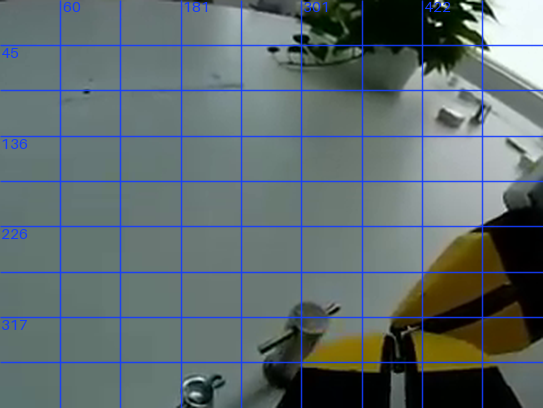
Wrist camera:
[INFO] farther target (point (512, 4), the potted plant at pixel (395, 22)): point (512, 4)
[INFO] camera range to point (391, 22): 694 mm
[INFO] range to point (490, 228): 108 mm
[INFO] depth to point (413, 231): 366 mm
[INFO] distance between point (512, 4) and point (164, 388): 2657 mm
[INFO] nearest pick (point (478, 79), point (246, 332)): point (246, 332)
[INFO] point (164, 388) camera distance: 180 mm
